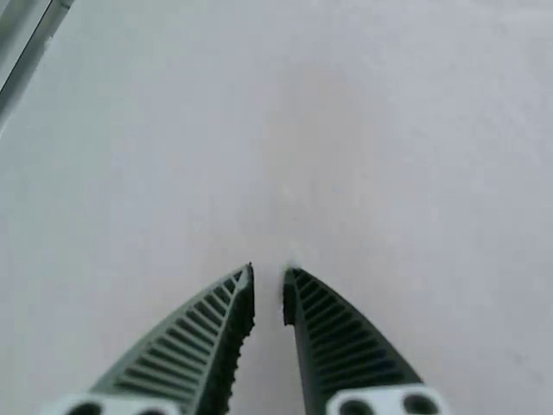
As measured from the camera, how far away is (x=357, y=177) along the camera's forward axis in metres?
0.145

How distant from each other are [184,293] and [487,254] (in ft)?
0.392

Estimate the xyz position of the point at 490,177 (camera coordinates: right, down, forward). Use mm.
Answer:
(67, -9, 122)

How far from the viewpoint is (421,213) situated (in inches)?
5.12

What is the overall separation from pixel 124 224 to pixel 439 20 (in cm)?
17.1

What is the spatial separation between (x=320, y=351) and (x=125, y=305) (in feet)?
0.417

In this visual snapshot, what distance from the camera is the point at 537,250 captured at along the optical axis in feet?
0.365

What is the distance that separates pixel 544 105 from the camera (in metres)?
0.120

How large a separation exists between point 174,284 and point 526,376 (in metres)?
0.135

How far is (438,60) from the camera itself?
142 mm

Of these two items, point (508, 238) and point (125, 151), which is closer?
point (508, 238)

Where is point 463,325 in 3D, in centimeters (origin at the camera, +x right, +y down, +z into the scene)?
(5.5, 3.5, 11.5)

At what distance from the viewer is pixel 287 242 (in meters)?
0.153

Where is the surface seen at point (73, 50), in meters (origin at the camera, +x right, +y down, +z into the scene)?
(-0.146, -0.113, 0.282)

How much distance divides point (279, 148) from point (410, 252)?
7.0cm

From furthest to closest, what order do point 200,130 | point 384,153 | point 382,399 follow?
point 200,130 > point 384,153 > point 382,399

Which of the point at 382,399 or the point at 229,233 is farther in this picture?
the point at 229,233

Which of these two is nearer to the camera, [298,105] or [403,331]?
[403,331]

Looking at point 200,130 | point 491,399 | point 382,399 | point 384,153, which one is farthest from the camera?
point 200,130

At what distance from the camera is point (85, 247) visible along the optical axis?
0.216 m

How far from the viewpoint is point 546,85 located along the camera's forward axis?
0.121 m

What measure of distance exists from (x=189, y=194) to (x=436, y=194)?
0.362 ft

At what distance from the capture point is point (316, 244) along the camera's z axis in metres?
0.146
